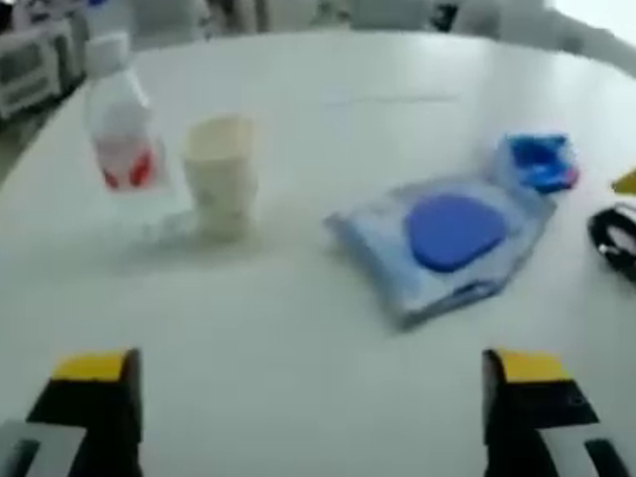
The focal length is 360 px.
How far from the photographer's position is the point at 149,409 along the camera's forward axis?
0.597 feet

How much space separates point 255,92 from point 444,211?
0.385 m

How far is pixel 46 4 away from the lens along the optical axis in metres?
1.952

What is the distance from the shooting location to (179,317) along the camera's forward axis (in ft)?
0.769

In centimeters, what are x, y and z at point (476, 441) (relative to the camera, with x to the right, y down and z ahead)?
(9.5, 12.3, 17.3)

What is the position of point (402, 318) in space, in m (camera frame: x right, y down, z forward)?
(0.059, 0.056, 0.240)

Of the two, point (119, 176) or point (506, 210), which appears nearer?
point (119, 176)

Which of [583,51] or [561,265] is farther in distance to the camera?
[583,51]

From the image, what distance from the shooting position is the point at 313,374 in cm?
21.0

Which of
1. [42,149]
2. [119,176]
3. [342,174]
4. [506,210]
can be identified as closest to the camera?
[119,176]

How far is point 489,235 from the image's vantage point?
0.953ft

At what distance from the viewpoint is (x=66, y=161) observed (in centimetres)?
38.6

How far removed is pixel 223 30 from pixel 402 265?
2628 mm

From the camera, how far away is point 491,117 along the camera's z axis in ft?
1.678

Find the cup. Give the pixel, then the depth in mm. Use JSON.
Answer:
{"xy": [221, 171], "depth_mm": 250}

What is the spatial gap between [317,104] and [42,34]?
9.257 feet

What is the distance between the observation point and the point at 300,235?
0.986 feet

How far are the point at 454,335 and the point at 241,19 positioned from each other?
2673 mm
